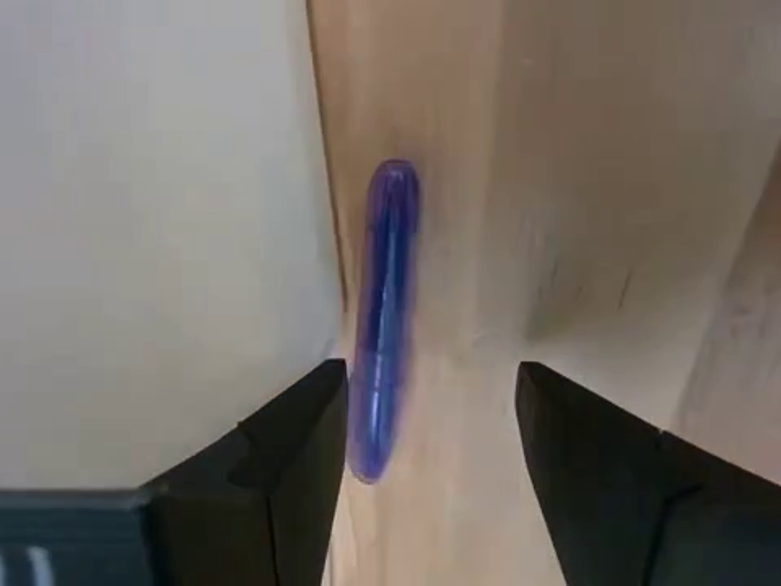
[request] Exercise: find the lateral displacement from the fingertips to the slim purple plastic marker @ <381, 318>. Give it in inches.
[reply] Left 0.5 inches
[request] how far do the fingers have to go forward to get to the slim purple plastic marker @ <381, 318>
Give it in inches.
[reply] 0.6 inches
